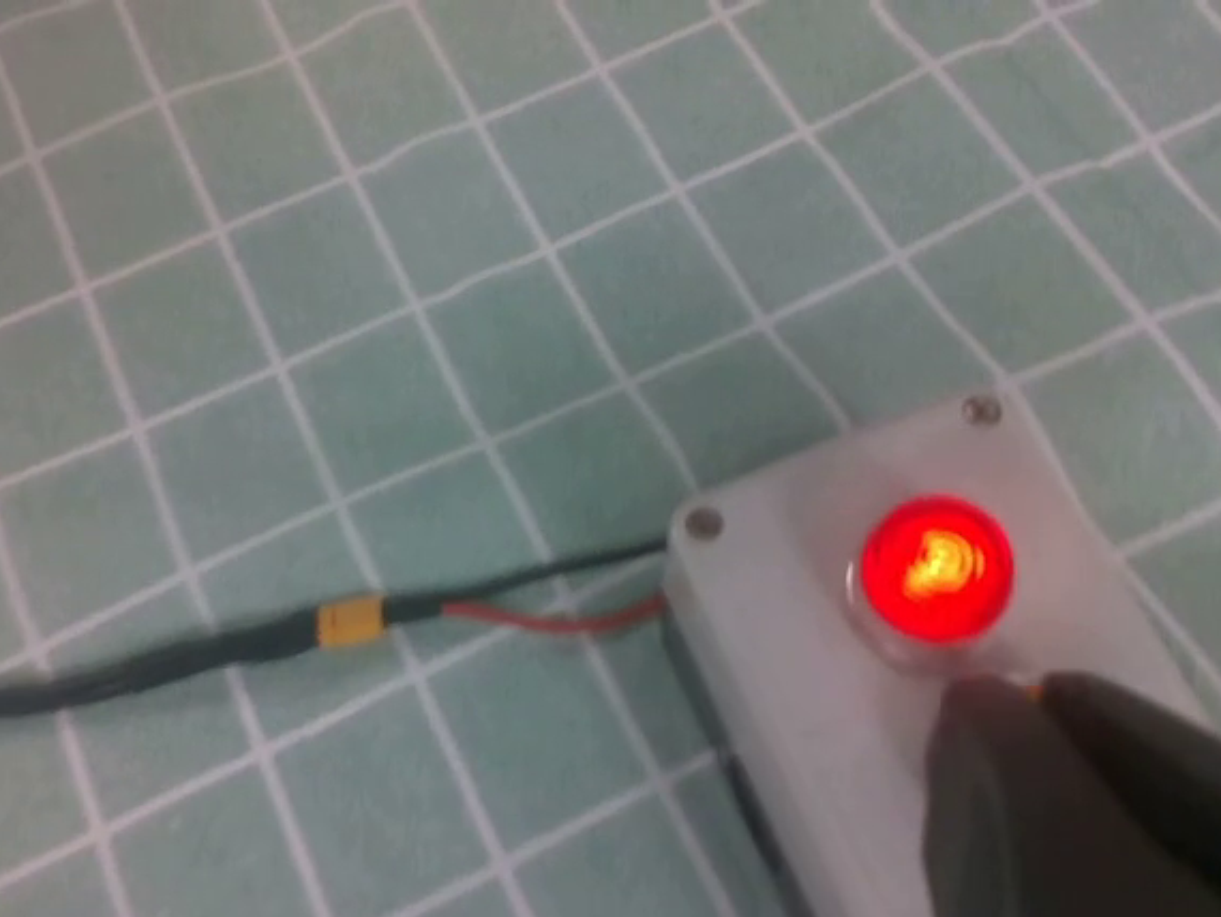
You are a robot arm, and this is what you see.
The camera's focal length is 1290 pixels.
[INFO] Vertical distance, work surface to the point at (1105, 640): 6.6 centimetres
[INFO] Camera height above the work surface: 29.3 centimetres
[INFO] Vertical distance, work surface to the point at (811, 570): 6.4 centimetres
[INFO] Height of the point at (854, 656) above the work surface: 6.4 centimetres
